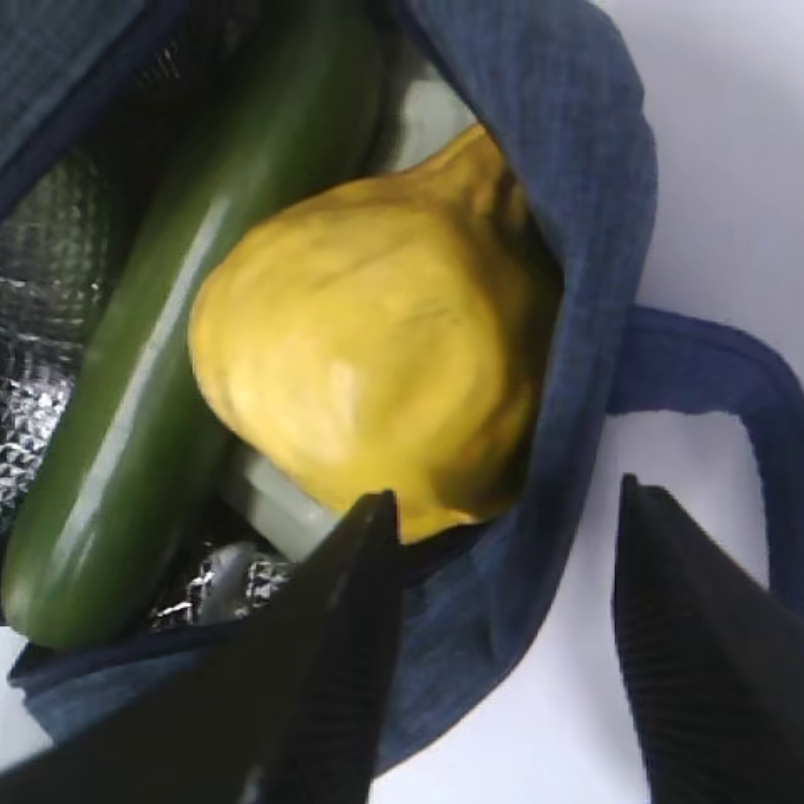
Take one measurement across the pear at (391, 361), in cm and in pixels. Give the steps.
Actual span ≈ 6.4 cm
Opposite edges: (317, 195), (465, 524)
Apparent span = sqrt((465 - 317)^2 + (524 - 195)^2) = 361 px
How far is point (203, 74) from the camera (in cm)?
18.9
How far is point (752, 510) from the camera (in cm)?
20.9
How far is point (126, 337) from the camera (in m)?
0.193
